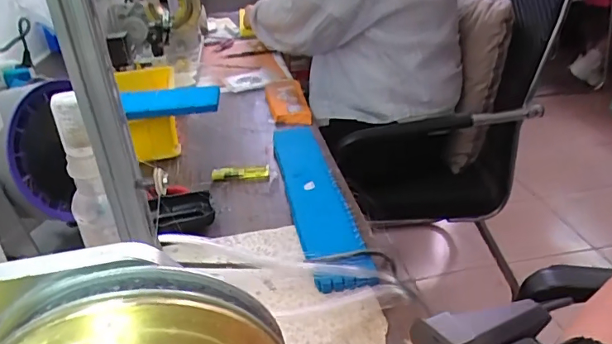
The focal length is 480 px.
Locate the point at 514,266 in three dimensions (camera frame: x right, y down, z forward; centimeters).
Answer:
(63.8, 28.9, 145.7)

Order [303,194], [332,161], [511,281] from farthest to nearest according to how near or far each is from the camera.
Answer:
[511,281], [332,161], [303,194]

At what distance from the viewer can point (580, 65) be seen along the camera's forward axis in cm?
226.8

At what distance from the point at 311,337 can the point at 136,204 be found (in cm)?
18.6

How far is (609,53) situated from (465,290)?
170.9 cm

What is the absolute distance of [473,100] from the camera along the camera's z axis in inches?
38.77

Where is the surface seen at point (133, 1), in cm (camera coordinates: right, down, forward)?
(-31.7, -31.4, 87.6)

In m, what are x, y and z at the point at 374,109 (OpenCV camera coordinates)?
(0.137, -0.125, 0.955)

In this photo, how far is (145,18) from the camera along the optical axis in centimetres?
90.2

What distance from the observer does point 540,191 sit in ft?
5.371

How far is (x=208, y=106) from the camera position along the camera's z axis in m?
0.621

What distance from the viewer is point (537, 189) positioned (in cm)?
163.9

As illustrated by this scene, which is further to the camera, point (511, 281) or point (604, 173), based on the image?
point (604, 173)

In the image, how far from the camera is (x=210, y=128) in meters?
0.748

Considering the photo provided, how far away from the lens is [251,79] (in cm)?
89.6

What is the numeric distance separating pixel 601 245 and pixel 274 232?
4.614ft

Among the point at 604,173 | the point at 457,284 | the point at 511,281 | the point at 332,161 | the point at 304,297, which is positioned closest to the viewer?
the point at 304,297

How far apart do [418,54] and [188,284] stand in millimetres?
826

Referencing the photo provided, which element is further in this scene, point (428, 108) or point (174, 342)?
point (428, 108)

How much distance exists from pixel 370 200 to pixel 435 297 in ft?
1.809

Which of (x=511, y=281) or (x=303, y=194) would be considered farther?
(x=511, y=281)

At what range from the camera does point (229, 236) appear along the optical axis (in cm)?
52.5

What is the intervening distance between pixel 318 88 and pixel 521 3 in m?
0.469
